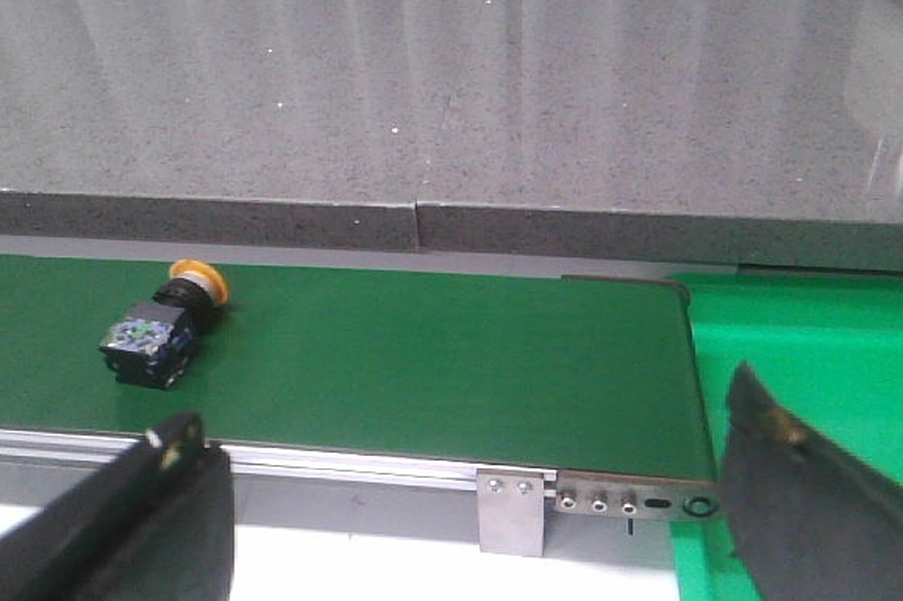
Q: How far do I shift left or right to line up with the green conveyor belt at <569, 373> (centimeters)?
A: 5.9 cm right.
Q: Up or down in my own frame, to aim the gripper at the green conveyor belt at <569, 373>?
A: Down.
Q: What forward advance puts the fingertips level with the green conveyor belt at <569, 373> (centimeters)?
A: 27.7 cm.
